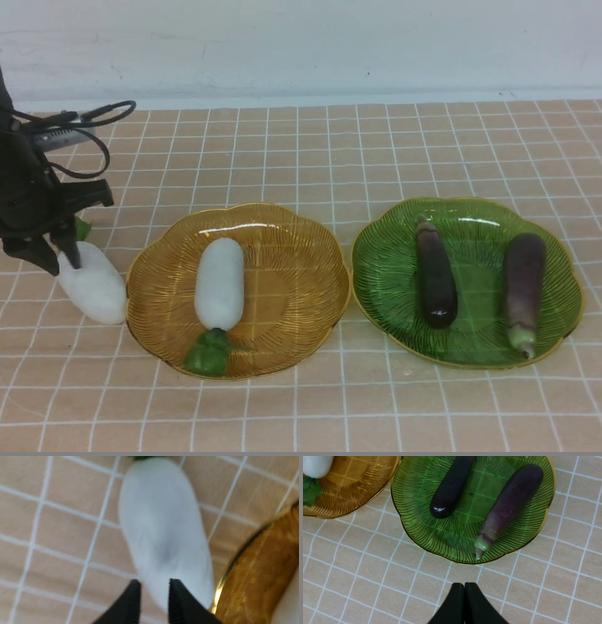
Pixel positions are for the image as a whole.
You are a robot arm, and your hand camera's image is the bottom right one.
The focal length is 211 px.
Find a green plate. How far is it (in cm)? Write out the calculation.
Position in the image: (419, 514)
Edges: (397, 510), (547, 510)
Span in the image = 547 - 397 = 150 px
Real span ~ 23.4 cm
Distance from the camera = focal length * real span / span in the image = 211 * 23.4 / 150 = 32.9 cm
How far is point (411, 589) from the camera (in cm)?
35.0
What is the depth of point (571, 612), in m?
0.327
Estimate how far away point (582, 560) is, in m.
0.339
